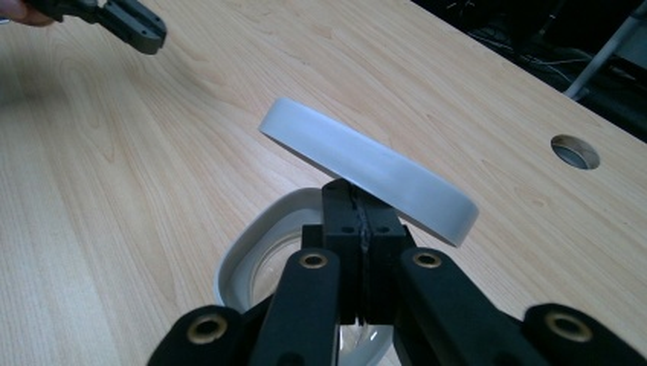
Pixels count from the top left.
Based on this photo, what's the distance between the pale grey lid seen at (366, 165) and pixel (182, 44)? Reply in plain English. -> About 39.4 centimetres, straight-line.
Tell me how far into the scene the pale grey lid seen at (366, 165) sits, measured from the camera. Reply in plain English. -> Somewhere near 8.8 centimetres.
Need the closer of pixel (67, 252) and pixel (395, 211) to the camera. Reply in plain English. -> I'd say pixel (395, 211).
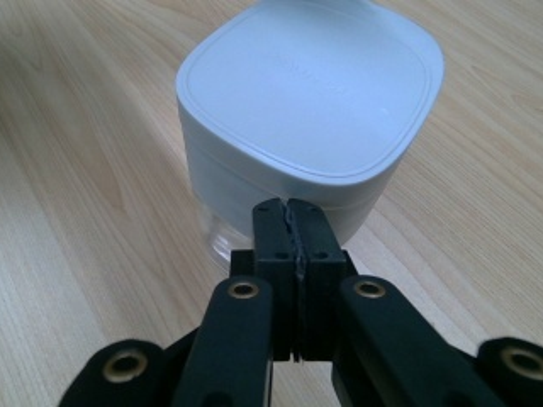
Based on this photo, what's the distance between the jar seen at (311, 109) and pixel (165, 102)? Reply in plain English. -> About 16.5 centimetres, straight-line.
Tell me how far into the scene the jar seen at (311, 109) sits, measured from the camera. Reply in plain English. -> Somewhere near 13.1 centimetres.
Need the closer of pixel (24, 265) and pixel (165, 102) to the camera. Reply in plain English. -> I'd say pixel (24, 265).
